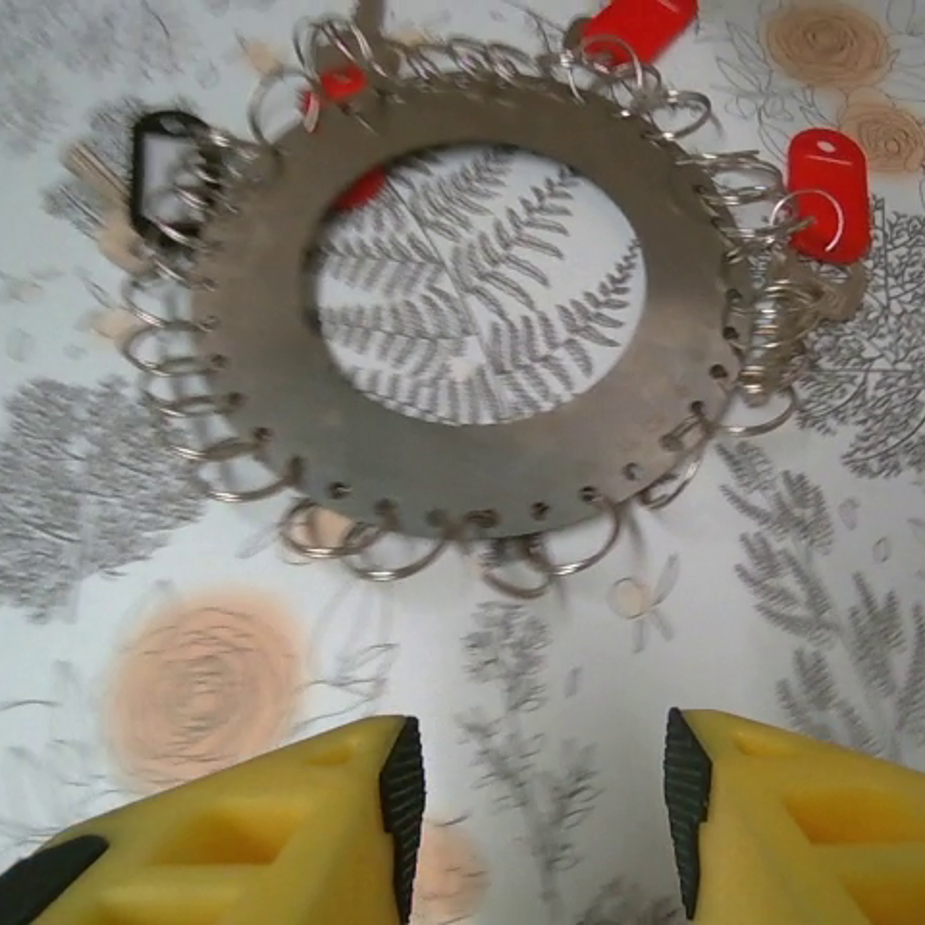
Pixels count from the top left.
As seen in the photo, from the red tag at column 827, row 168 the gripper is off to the left.
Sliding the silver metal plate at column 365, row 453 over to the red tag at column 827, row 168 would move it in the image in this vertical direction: up.
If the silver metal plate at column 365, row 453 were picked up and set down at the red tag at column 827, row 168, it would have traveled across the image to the right.
